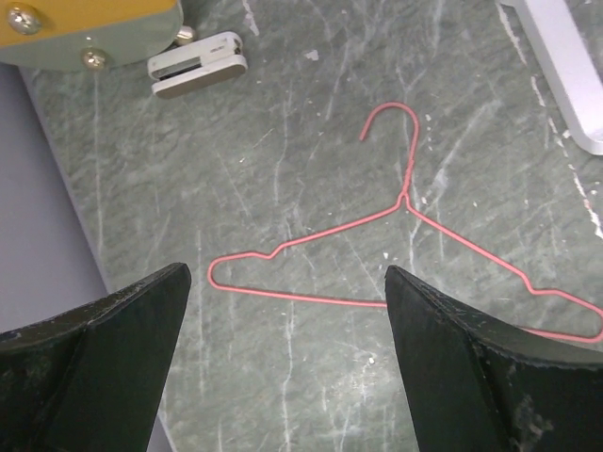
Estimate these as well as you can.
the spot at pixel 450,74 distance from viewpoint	36.2 centimeters.
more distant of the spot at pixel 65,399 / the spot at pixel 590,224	The spot at pixel 590,224.
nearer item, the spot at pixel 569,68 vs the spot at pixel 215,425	The spot at pixel 569,68.
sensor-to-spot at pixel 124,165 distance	42.8 centimeters.
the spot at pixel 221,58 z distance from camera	37.4 centimeters.
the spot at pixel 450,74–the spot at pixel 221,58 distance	23.0 centimeters.
